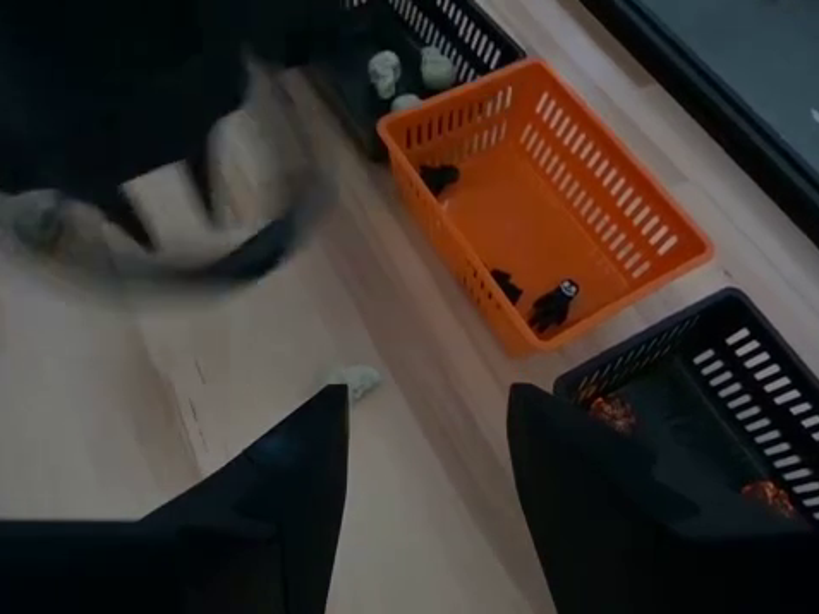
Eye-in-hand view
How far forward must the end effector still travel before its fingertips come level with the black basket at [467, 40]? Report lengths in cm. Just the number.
31

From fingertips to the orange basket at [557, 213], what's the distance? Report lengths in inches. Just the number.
11

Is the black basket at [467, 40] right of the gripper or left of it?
right

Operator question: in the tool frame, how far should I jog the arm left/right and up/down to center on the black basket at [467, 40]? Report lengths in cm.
right 5, up 10

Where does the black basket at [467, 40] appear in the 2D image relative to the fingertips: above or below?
above

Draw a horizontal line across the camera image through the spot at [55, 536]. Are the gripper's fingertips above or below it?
above

